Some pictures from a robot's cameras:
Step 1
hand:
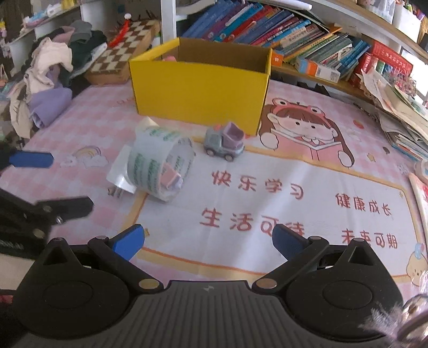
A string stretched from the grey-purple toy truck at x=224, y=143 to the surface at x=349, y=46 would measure 592 mm.
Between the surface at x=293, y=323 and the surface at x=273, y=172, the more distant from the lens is the surface at x=273, y=172.
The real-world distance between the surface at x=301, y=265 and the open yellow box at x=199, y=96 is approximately 300 mm.
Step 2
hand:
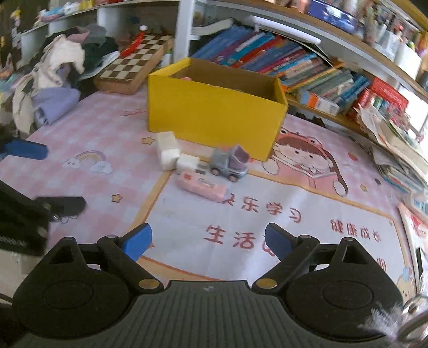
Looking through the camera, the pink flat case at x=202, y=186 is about 274 mm away.
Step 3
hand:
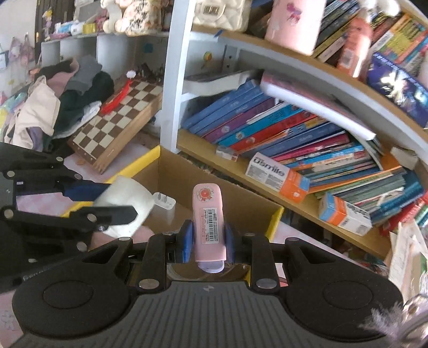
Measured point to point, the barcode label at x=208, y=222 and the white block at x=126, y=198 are 72 mm apart.
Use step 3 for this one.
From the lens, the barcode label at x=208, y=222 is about 141 mm away.
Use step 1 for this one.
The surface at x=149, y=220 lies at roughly 234 mm from the camera.
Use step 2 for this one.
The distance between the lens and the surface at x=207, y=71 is 467 mm.
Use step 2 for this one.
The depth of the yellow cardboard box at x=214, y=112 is 323 mm.
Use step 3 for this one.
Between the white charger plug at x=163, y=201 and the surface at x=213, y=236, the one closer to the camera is the surface at x=213, y=236.
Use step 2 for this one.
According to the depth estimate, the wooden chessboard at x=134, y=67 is 490 mm from the camera.
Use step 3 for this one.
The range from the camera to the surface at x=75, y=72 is 439 mm.
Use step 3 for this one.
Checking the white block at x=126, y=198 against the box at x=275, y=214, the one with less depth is the white block.
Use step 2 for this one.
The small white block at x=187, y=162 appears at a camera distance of 294 mm.
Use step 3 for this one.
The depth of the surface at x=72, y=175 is 138 mm.
